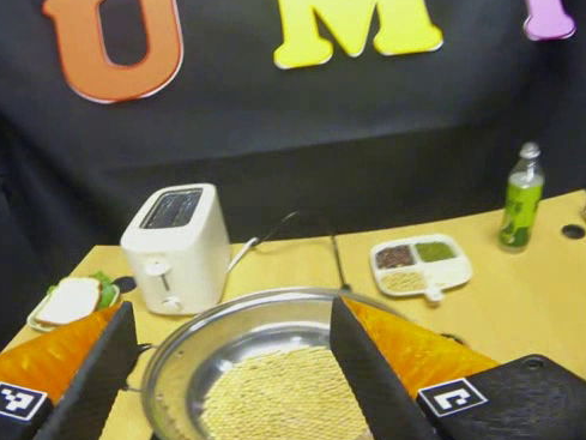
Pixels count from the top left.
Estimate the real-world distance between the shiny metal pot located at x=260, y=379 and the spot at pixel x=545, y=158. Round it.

~33 inches

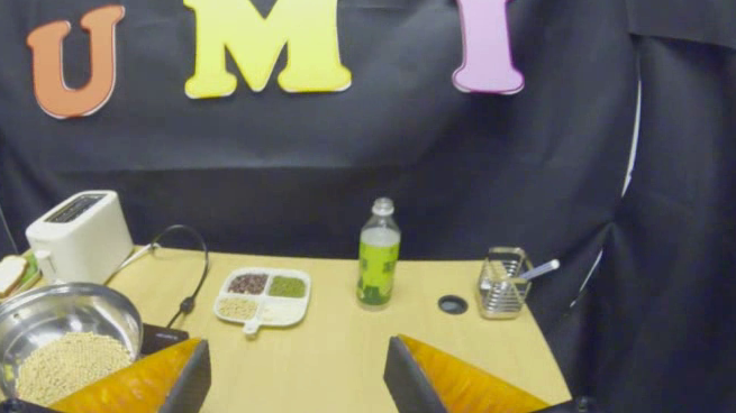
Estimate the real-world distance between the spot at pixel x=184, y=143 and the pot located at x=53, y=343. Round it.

~21 inches

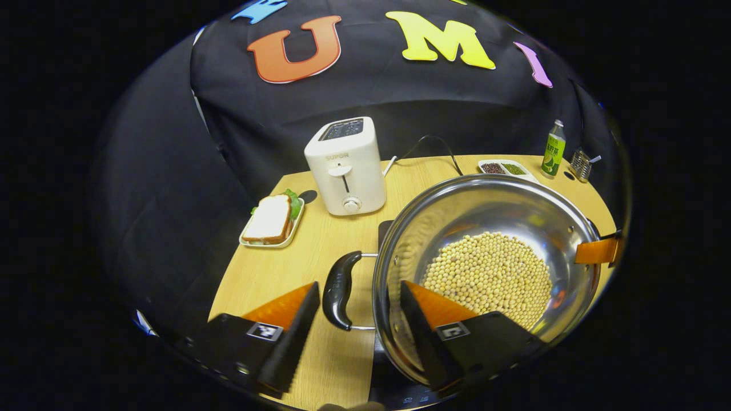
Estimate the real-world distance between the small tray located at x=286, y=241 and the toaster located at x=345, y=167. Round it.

~7 inches

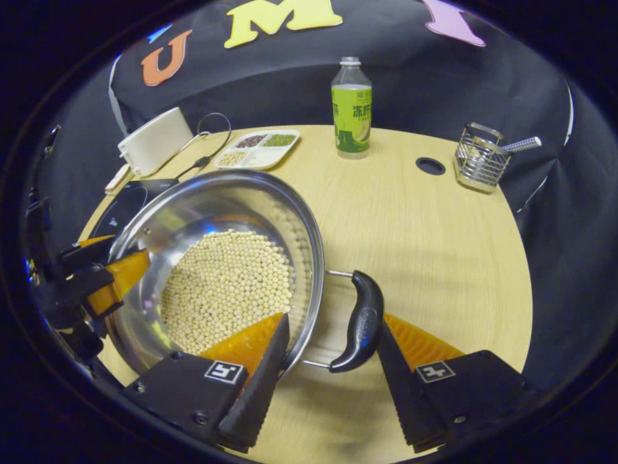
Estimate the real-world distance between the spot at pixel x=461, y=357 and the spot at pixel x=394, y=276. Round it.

~6 inches

